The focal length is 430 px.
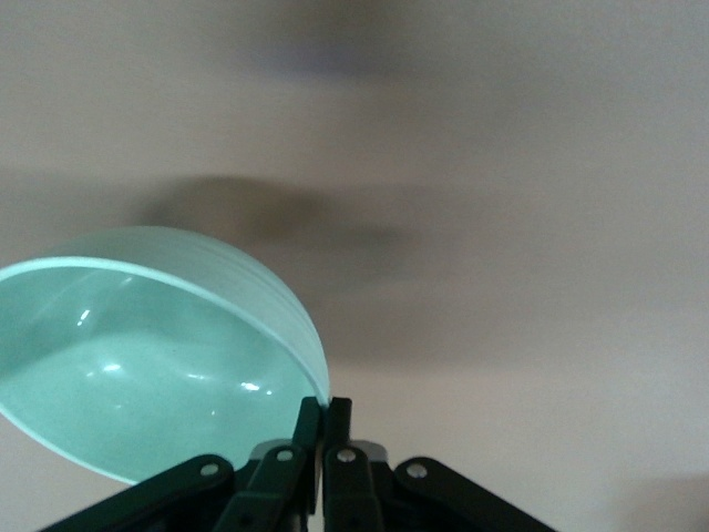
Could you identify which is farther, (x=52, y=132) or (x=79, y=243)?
(x=52, y=132)

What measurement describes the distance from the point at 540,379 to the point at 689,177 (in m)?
0.148

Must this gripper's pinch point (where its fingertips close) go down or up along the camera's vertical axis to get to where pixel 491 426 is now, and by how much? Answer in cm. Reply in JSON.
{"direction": "down", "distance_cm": 5.7}

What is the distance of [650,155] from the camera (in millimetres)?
193

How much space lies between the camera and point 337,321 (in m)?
0.254

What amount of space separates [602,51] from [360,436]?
28.0 cm

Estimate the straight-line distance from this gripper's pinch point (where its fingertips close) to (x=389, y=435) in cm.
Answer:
17.6

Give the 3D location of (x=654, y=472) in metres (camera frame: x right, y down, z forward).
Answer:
(0.247, 0.171, 0.354)

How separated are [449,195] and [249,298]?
11.3cm

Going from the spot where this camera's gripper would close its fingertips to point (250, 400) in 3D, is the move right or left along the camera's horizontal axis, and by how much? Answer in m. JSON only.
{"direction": "left", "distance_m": 0.041}

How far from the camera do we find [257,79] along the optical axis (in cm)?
17.4

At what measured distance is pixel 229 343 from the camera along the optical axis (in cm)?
20.7

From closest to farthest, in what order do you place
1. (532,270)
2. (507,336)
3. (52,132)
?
(52,132), (532,270), (507,336)

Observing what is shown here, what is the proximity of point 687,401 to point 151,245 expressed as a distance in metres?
0.353

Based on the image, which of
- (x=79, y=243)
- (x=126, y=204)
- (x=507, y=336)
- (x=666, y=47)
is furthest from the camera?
(x=507, y=336)

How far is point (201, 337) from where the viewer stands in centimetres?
20.7

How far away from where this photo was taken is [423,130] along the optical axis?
186 millimetres

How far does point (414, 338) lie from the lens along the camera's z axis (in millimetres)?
261

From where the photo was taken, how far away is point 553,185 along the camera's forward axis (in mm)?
202

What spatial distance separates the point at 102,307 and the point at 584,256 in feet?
0.775

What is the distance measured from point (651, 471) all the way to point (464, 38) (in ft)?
1.242

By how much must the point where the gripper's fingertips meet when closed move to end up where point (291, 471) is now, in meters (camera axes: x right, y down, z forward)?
(-0.006, -0.007, -0.053)

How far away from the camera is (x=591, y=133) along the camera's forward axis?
0.613 feet

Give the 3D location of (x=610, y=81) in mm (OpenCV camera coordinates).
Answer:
(104, -76, 174)

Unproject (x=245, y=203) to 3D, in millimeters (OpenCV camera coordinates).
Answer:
(-54, -31, 207)

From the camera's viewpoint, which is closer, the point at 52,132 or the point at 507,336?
the point at 52,132

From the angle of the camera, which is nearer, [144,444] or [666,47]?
[666,47]
